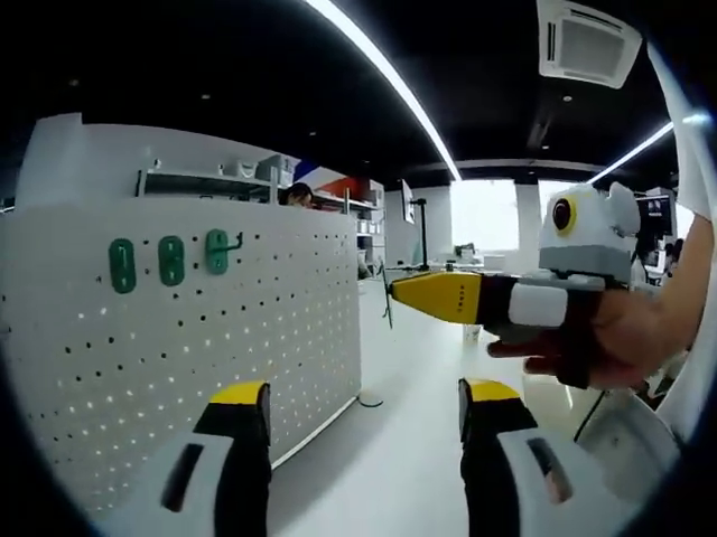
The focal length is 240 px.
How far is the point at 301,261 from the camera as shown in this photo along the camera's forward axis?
1.034 ft

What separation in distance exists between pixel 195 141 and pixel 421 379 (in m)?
3.109

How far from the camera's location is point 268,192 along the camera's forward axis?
2.842 meters

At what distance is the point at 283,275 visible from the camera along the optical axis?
287mm

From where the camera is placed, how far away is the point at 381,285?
180.9cm

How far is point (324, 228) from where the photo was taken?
353 mm

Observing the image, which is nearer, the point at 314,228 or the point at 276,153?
the point at 314,228

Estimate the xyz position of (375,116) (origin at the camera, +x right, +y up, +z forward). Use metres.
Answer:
(0.193, 2.183, 2.789)

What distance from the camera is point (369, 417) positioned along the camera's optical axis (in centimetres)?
39.1

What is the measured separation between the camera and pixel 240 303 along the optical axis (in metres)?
0.231

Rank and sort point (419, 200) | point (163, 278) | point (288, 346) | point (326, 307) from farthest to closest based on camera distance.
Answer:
1. point (419, 200)
2. point (326, 307)
3. point (288, 346)
4. point (163, 278)

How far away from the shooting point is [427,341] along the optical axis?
74.2 centimetres

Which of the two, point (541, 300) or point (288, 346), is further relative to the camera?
point (288, 346)

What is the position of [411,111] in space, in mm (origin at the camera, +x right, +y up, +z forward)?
(563, 1835, 2189)

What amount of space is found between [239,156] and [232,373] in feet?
10.506

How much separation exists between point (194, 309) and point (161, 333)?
43 mm

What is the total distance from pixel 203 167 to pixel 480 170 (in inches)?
207.61

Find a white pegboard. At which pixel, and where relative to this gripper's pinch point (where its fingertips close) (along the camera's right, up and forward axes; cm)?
(201, 347), offset (-15.6, -2.3, 6.3)
